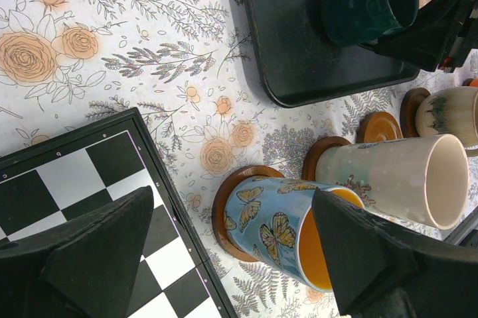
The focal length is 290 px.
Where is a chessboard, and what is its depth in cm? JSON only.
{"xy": [28, 191], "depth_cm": 20.3}
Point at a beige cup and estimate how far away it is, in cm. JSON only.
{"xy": [456, 112], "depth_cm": 42.9}
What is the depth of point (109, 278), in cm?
9.7
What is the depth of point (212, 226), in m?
0.304
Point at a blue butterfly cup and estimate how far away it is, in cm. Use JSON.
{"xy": [270, 226], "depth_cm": 22.8}
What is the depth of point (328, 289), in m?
0.221
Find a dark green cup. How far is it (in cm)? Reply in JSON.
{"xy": [358, 20], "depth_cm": 33.9}
